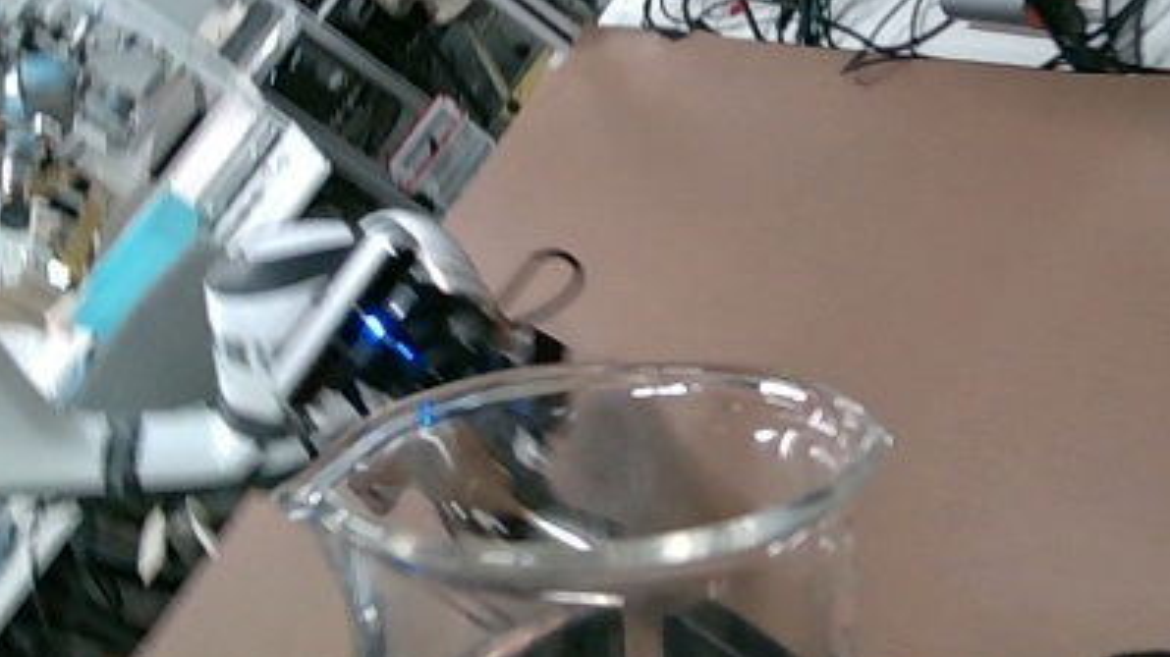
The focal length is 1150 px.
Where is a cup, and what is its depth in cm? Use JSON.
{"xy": [593, 561], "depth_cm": 9.1}
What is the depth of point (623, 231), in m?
1.020
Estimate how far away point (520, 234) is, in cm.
120.4
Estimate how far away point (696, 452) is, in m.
0.132
